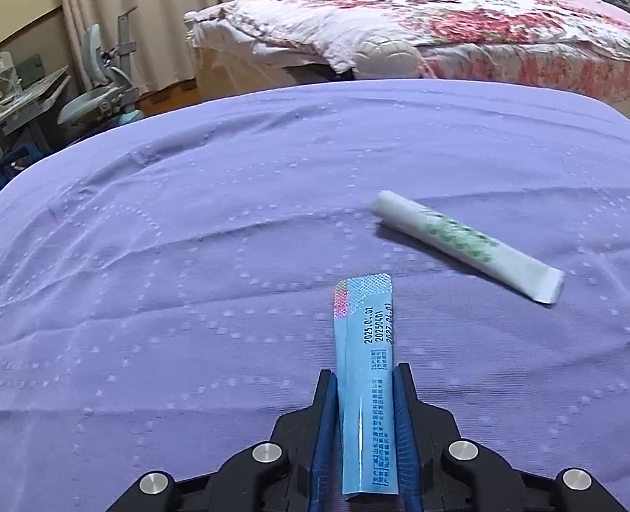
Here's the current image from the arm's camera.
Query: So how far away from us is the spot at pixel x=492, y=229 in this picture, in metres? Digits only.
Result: 0.173
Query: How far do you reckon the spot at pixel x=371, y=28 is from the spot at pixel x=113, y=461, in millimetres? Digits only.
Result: 612
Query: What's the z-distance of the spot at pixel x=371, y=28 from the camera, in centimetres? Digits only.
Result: 51.0
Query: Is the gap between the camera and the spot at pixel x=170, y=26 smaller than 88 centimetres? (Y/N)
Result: N
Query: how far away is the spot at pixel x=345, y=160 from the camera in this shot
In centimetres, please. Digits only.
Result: 23.5
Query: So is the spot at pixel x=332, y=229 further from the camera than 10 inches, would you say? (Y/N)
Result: N
